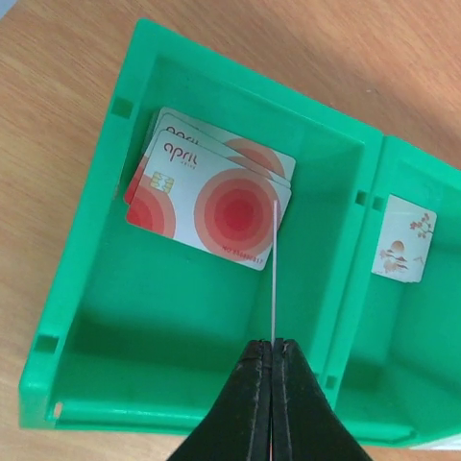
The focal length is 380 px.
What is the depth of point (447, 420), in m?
0.233
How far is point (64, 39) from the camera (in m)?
0.196
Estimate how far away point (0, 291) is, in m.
0.190
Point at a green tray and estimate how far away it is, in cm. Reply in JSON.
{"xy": [158, 408], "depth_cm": 18.1}
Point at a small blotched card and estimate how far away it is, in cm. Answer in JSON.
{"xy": [404, 237], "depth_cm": 27.0}
